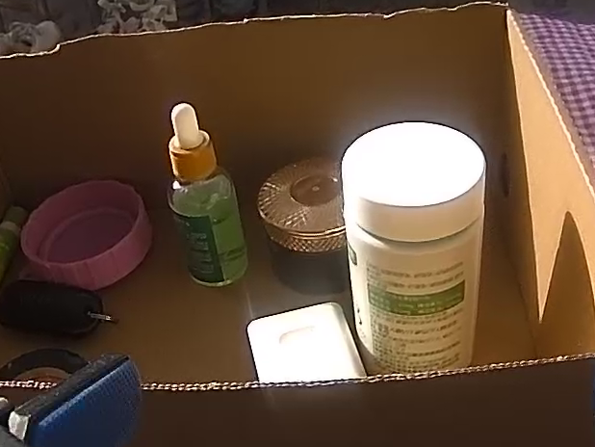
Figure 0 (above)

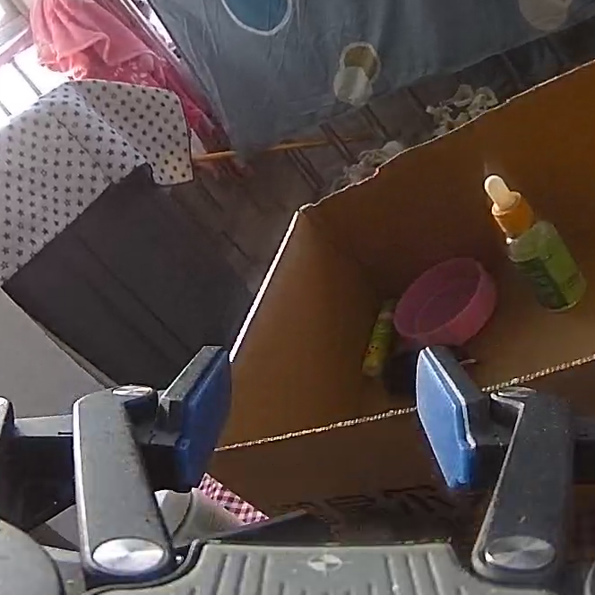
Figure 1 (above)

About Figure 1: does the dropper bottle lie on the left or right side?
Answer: Right
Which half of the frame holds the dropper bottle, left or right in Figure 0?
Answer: Left
